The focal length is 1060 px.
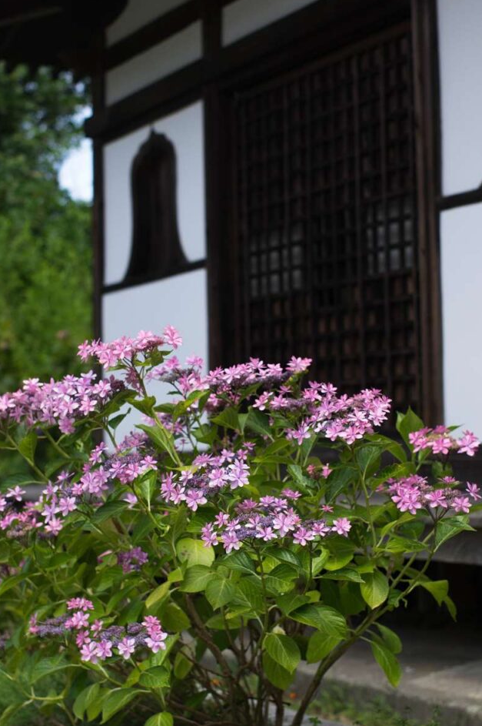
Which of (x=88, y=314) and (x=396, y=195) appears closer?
(x=396, y=195)

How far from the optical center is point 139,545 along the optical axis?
10.5 feet

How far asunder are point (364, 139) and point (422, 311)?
1.09 metres

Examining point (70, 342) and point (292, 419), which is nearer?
point (292, 419)

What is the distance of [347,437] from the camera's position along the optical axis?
2811mm

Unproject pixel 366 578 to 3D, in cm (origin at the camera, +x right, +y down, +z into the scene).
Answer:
(35, 59, 293)

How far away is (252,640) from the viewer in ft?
11.0

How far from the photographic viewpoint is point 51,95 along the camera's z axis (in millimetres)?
22000

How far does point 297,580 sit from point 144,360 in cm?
75

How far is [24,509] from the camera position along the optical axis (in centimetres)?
338

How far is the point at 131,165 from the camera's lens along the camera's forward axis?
7.02 meters

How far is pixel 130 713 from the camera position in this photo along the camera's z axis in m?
3.68

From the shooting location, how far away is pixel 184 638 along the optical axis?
214 inches

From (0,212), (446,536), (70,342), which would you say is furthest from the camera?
(0,212)

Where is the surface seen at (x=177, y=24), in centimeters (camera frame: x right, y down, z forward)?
(-39, -210, 661)

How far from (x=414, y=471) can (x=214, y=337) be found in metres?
3.24

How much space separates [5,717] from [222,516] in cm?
119

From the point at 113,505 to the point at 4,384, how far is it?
901cm

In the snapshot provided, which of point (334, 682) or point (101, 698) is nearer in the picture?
point (101, 698)

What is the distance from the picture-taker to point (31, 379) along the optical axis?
324 centimetres

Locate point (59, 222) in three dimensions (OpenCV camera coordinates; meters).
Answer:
(-3.41, -2.63, 19.98)

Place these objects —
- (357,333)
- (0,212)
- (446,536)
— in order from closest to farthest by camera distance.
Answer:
(446,536) → (357,333) → (0,212)

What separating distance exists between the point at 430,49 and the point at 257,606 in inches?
122
